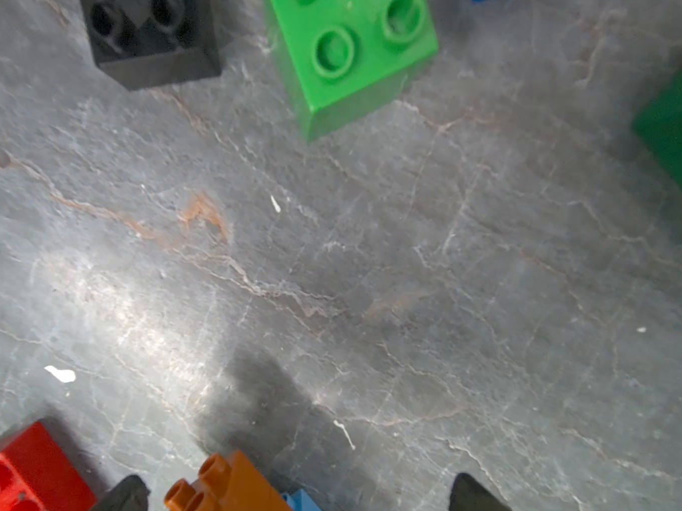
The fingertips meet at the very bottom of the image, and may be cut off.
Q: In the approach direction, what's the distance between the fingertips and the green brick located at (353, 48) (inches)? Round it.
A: approximately 1 in
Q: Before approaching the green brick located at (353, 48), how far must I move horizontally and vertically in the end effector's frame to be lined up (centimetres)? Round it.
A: right: 1 cm, up: 10 cm
